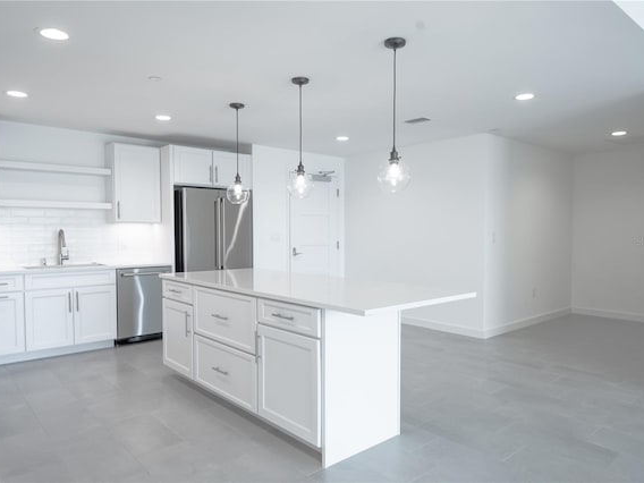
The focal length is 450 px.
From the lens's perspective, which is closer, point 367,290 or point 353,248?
point 367,290

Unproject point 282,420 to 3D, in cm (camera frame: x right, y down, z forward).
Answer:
(-22, 100, 251)

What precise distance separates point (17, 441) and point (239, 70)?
2624 millimetres

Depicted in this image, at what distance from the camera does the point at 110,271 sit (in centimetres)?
457

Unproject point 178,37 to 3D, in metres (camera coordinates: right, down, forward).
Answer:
(-0.79, -1.12, 2.45)

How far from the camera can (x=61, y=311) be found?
4.28 metres

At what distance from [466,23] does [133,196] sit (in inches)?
153

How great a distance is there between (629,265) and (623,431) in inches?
166

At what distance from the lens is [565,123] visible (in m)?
4.56

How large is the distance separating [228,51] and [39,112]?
2477mm

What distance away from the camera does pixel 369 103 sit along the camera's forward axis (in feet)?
12.5

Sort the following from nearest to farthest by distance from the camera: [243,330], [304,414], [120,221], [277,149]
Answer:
1. [304,414]
2. [243,330]
3. [120,221]
4. [277,149]

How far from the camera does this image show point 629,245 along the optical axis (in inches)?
241

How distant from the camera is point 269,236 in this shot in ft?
19.2

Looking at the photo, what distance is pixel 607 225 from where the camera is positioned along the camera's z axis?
20.8ft

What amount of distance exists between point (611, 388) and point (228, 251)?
3.95 m

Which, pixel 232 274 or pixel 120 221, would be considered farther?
pixel 120 221

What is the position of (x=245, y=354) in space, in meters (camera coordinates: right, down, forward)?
(-0.48, 0.71, 2.79)

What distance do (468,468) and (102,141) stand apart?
4.78m

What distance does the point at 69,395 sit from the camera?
129 inches

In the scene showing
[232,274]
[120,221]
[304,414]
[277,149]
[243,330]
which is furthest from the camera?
[277,149]

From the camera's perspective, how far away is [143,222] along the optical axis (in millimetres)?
5042
